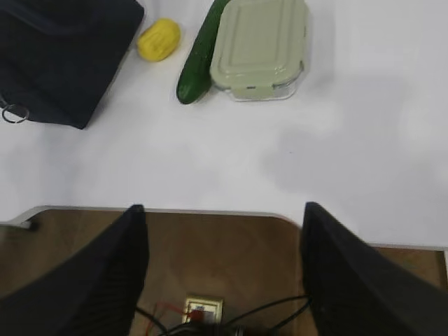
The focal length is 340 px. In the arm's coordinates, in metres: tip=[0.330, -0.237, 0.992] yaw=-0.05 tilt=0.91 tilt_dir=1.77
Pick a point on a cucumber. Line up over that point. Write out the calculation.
Cucumber: pixel (194, 80)
Where the gripper would land: (292, 283)
Gap right in the image ≈ -0.094 m
Gap up in the image ≈ 0.236 m
Image right, in the arm's axes = (cos(yaw), sin(yaw)) = (cos(-0.05), sin(-0.05)) = (0.999, -0.050)
Image up, in the arm's axes = (-sin(yaw), cos(yaw)) = (0.050, 0.999)
Move = gap right × image right + gap up × image up = -0.094 × (0.999, -0.050) + 0.236 × (0.050, 0.999) = (-0.082, 0.240) m
New position = tip + move = (0.330, -0.237) + (-0.082, 0.240) = (0.248, 0.003) m
Distance to move = √((-0.082)² + 0.240²) = 0.254 m
Lined up already (within 0.02 m)? 0.254 ≥ 0.02, so no
